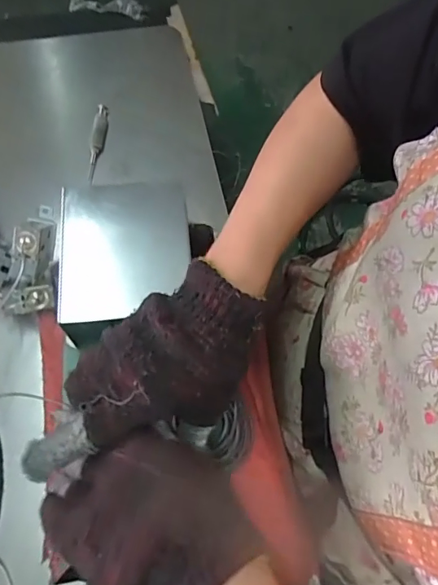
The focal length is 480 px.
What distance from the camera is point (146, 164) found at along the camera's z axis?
0.534 meters

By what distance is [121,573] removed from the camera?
28.3cm

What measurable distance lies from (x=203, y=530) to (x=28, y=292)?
0.843 ft

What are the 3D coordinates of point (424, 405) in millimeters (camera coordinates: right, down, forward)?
(97, 52, 235)

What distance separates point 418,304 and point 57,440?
23.6 cm

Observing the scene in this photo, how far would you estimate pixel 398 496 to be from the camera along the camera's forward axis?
269 millimetres

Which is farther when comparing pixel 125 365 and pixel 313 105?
pixel 313 105

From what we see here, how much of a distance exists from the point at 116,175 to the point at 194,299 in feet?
0.886

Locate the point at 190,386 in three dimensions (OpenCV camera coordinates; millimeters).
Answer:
(-19, 60, 321)

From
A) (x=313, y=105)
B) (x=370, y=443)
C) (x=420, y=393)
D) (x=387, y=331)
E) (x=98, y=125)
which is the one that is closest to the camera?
(x=420, y=393)

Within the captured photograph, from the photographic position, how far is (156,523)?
0.292 m

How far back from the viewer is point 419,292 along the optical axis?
24.1cm

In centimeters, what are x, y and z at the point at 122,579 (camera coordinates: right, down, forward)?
(-5.4, 15.6, 28.2)

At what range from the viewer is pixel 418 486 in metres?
0.246

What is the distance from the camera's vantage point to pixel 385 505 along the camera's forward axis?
11.18 inches

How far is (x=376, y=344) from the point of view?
0.957 ft

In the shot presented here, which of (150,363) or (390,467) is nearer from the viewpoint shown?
(390,467)

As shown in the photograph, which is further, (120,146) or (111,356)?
(120,146)

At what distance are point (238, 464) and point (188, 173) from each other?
0.990 feet

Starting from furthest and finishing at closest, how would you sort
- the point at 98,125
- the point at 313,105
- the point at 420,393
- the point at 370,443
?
the point at 98,125 > the point at 313,105 > the point at 370,443 > the point at 420,393

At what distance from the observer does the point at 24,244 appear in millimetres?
416

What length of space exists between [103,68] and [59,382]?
1.273ft

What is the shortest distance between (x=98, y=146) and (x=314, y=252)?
10.71 inches
